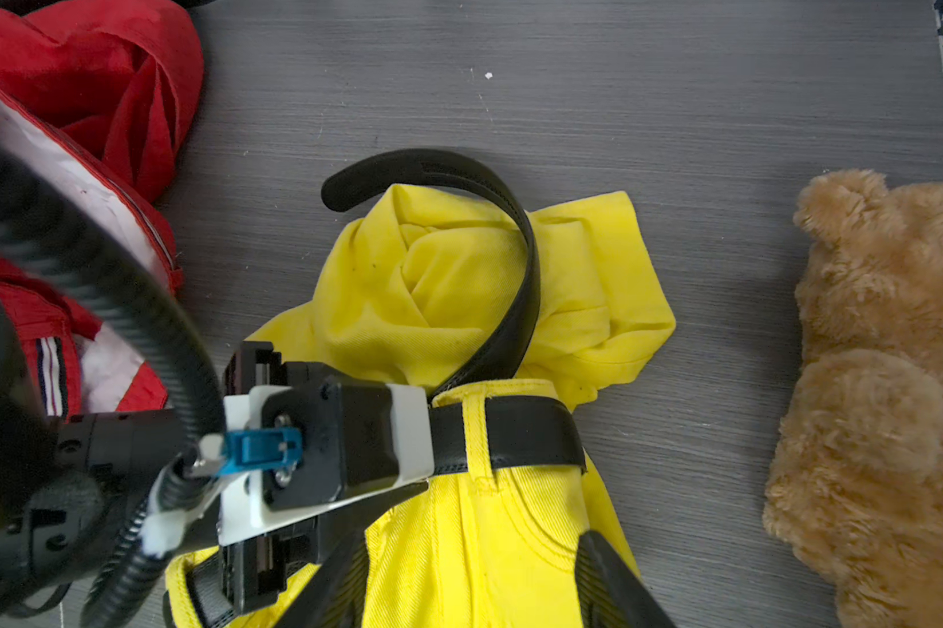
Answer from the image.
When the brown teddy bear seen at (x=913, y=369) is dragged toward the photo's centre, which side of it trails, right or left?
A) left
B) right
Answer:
B
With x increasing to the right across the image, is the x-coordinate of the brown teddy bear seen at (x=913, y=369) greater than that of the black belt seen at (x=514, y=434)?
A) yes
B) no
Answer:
A
